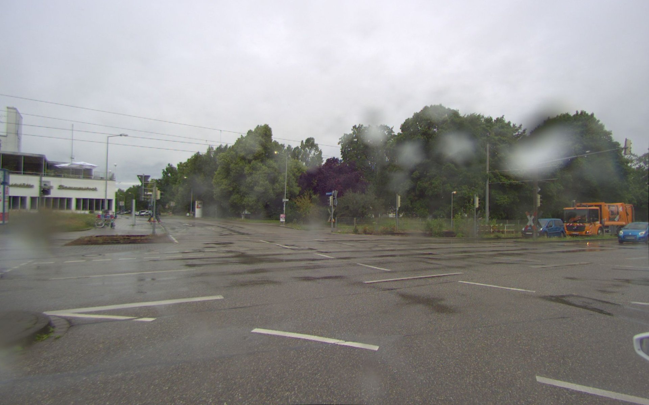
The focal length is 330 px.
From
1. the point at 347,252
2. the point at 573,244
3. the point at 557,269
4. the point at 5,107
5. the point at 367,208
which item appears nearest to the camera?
the point at 557,269

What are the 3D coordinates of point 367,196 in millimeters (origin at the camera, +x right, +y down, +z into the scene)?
(4745, -992, 38919)

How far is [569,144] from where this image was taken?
58.9 meters

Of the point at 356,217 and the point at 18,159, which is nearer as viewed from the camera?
the point at 356,217

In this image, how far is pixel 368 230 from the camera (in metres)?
31.2

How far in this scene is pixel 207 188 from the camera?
70607mm

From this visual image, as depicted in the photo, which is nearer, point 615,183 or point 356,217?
point 356,217

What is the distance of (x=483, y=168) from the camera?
45.3 metres

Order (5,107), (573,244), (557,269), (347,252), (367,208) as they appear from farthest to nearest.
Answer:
(5,107), (367,208), (573,244), (347,252), (557,269)

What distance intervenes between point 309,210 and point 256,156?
19.0 metres

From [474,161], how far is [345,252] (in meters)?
38.2

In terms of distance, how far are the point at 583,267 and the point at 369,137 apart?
61.6m

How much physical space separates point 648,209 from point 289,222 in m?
90.1

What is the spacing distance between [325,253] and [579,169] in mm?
66205

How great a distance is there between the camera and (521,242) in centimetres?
2361

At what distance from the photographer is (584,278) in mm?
7711

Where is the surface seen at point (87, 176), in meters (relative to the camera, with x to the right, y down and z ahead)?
(-30.88, -3.48, 42.84)

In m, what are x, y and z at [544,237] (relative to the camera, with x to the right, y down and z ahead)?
(15.46, 2.25, 23.72)

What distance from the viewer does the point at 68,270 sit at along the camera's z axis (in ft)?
135

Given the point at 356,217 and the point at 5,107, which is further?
the point at 5,107

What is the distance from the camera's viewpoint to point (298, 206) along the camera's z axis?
42.7 metres

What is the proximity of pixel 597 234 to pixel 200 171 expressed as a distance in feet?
214

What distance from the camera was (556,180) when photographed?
5820 centimetres
